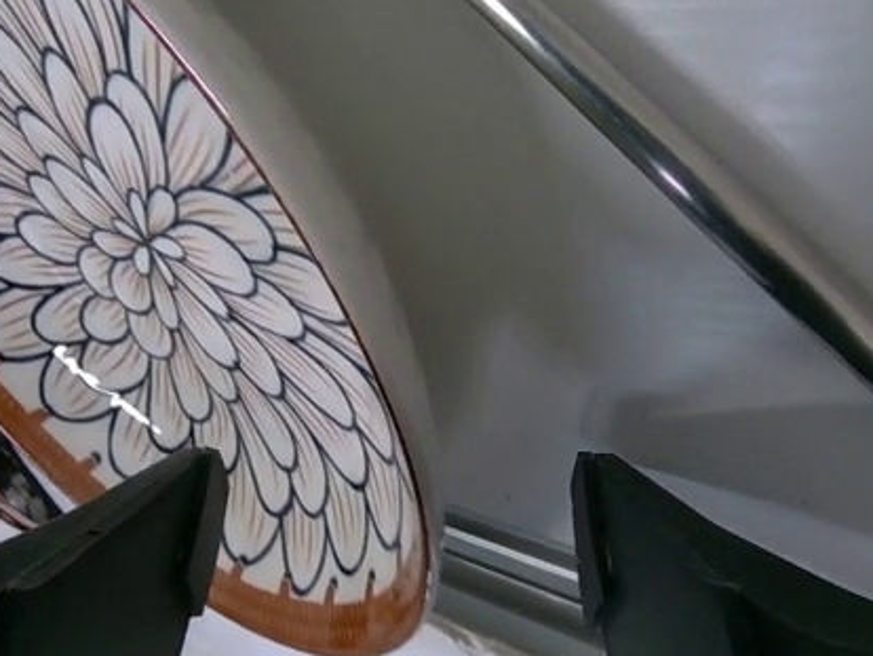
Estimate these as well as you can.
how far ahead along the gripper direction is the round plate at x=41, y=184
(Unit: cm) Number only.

8.8

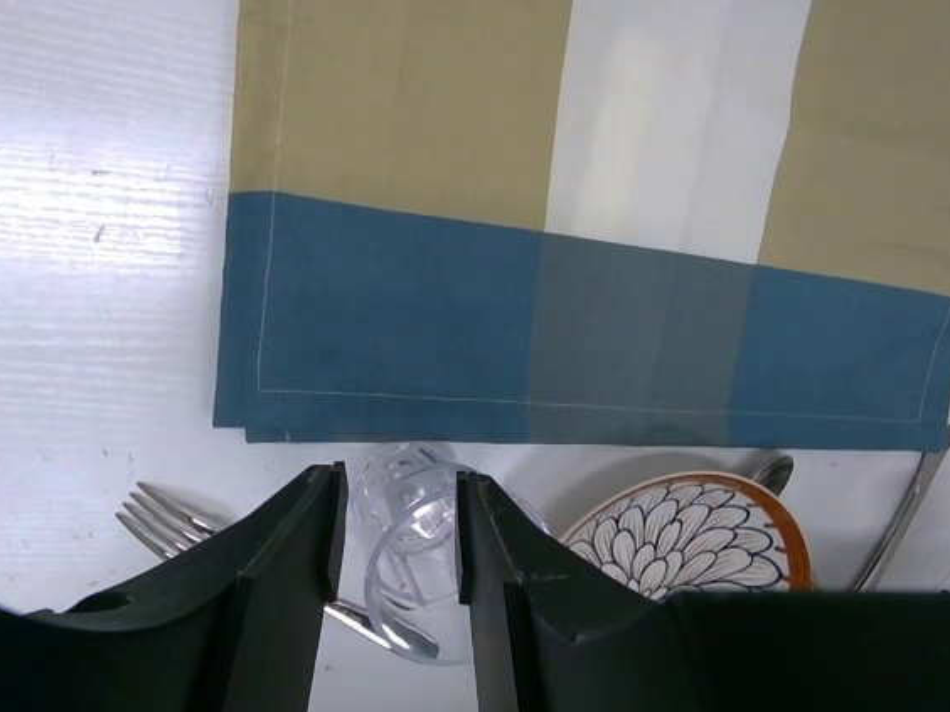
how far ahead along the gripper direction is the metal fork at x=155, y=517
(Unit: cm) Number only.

7.9

